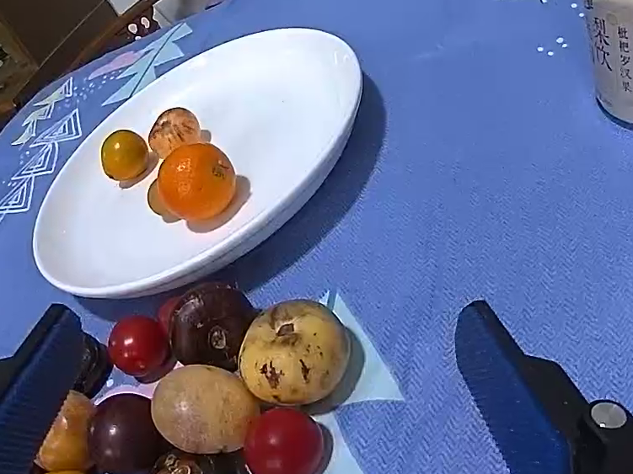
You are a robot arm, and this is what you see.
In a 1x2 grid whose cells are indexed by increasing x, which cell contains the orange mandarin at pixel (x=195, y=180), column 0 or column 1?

column 0

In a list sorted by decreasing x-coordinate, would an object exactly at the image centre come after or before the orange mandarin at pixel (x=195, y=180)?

before

